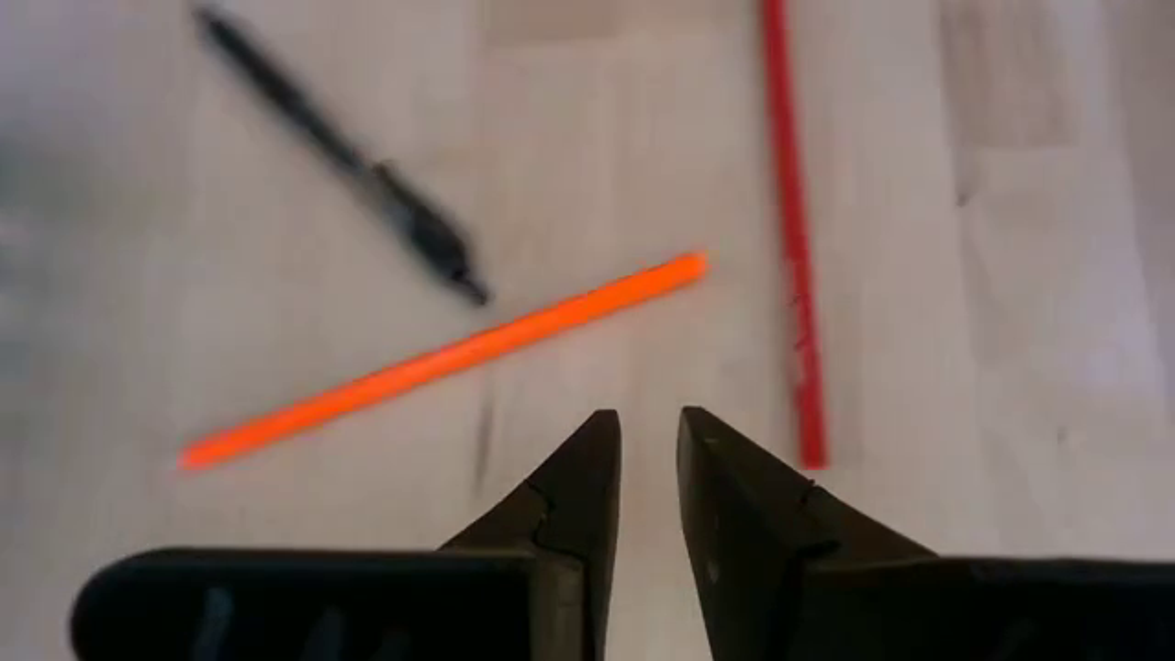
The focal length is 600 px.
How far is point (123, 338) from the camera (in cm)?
18.6
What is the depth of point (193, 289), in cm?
18.5
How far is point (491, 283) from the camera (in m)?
0.175
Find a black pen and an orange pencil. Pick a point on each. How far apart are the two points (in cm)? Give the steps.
Black pen: pixel (417, 219), depth ≈ 17.6 cm
Orange pencil: pixel (650, 283), depth ≈ 16.6 cm
Difference across the image ≈ 7.1 cm
Depth difference = 17.6 - 16.6 = 1.0 cm
Total distance = √(difference across the image² + depth difference²) = √(7.1² + 1.0²) = 7.2 cm
